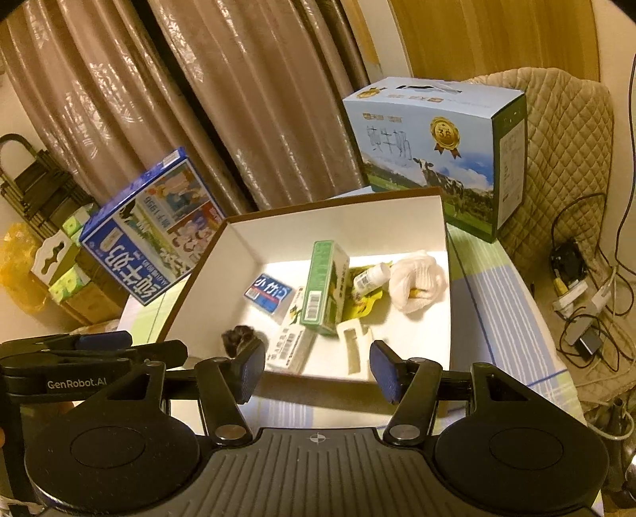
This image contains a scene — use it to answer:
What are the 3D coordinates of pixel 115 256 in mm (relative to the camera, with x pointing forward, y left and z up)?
(501, 408, 38)

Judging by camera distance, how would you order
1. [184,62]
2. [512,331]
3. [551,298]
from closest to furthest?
[512,331] < [551,298] < [184,62]

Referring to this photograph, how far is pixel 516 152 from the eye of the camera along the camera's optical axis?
31.8 cm

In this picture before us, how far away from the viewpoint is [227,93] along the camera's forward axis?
1.154 meters

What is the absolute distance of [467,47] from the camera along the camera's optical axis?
365mm

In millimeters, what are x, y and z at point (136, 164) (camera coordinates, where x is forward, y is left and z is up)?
(1373, 1027, 629)

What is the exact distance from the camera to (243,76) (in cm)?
109.8

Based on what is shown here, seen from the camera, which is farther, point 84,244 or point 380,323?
point 84,244

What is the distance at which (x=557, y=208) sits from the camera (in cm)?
51.5

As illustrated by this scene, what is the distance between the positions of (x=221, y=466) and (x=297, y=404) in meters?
0.326

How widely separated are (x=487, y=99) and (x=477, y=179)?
0.364 feet

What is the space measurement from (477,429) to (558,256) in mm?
782

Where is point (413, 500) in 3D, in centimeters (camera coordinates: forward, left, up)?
(3.8, -1.6, -3.8)

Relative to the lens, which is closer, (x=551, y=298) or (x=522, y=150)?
(x=522, y=150)

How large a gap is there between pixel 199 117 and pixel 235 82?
0.264 m

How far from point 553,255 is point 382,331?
0.573 m

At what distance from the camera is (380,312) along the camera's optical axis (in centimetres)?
39.0

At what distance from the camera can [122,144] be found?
1267 mm

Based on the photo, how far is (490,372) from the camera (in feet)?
0.255

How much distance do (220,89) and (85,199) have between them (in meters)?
1.207

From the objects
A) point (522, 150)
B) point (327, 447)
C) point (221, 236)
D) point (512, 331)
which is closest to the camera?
point (327, 447)

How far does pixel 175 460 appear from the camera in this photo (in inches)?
1.76

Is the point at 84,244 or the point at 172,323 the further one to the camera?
the point at 84,244
